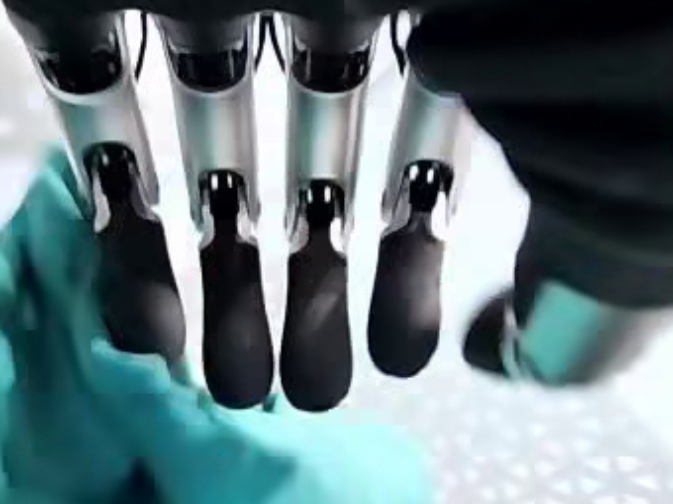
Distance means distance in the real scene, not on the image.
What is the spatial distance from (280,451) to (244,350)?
2.1 cm

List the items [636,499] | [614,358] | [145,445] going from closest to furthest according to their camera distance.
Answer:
[614,358] → [145,445] → [636,499]

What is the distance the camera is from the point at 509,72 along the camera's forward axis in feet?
0.195

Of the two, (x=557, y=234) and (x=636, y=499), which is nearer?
(x=557, y=234)

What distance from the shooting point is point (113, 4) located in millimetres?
81

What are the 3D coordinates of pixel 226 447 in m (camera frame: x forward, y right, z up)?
(0.112, -0.021, -0.037)

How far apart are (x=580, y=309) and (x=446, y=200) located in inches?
1.87

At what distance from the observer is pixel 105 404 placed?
4.53 inches

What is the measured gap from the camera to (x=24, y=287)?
0.129 meters

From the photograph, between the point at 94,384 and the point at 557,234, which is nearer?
the point at 557,234

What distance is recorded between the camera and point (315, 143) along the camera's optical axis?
0.122 m

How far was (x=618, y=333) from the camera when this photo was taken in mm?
77

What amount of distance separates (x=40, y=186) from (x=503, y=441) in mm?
215

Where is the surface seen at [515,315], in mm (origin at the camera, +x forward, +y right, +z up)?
(89, 25, -9)

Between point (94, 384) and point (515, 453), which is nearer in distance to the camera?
point (94, 384)

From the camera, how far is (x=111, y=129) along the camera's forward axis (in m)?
0.110

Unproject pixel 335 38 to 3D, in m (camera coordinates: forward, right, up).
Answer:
(0.106, -0.001, 0.034)

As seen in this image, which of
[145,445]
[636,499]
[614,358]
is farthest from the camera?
[636,499]

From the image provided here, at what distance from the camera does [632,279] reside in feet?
0.222

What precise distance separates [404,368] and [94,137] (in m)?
0.071

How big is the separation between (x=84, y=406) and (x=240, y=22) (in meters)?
0.077

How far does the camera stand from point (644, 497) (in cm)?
23.9
